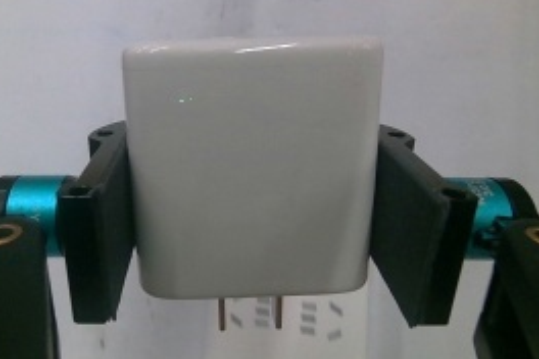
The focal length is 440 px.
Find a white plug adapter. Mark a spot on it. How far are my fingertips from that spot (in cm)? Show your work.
Where the fingertips would meet: pixel (246, 158), depth ≈ 11.2 cm
White plug adapter: pixel (252, 111), depth ≈ 7.9 cm
Ahead = object depth - fingertip depth = 7.9 - 11.2 = -3.3 cm
Right of the fingertips ≈ -0.2 cm
Down from the fingertips ≈ -0.9 cm
Total distance = √(ahead² + right² + down²) = √((-3.3)² + (-0.2)² + (-0.9)²) = 3.4 cm
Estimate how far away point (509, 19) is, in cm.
28.3
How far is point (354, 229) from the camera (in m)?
0.085
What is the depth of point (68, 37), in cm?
35.6
